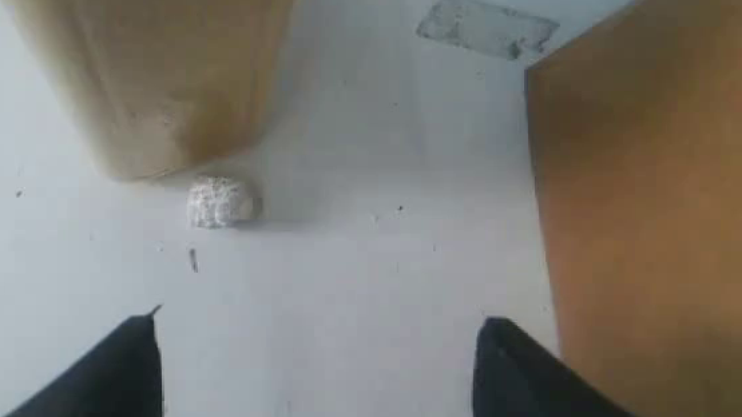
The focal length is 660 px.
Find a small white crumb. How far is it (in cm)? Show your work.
Position in the image: (218, 201)
Edges: (187, 203), (261, 203)
Size in the image = 261 - 187 = 74 px
Physical size ≈ 2.3 cm
Depth = focal length × physical size / size in the image = 660 × 2.3 / 74 = 20.5 cm
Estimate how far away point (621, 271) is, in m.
0.180
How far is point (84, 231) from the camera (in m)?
0.199
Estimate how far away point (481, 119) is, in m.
0.234
